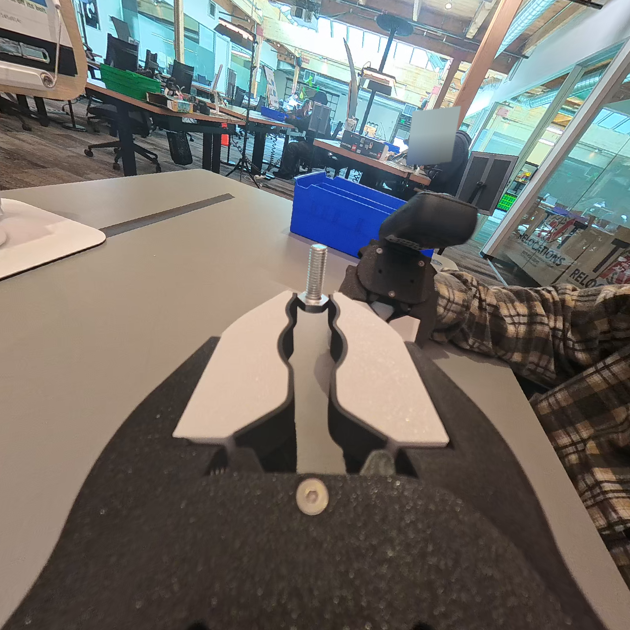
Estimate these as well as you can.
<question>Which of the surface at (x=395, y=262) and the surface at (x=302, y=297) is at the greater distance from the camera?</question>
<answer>Depth comparison of the surface at (x=395, y=262) and the surface at (x=302, y=297): the farther is the surface at (x=395, y=262).</answer>
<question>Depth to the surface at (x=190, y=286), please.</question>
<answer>The distance between the lens and the surface at (x=190, y=286) is 320 mm.</answer>
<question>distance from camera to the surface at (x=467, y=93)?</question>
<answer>The surface at (x=467, y=93) is at a depth of 3074 mm.</answer>
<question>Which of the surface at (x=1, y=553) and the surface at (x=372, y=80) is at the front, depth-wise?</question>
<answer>Between the surface at (x=1, y=553) and the surface at (x=372, y=80), the one that comes first in depth is the surface at (x=1, y=553).</answer>
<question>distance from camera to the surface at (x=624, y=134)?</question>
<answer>The distance between the camera and the surface at (x=624, y=134) comes out to 2516 mm.</answer>
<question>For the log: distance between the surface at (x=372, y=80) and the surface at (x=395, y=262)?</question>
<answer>The actual distance between the surface at (x=372, y=80) and the surface at (x=395, y=262) is close to 2838 mm.</answer>
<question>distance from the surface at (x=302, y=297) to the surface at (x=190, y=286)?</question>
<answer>The distance separating the surface at (x=302, y=297) and the surface at (x=190, y=286) is roughly 246 mm.</answer>
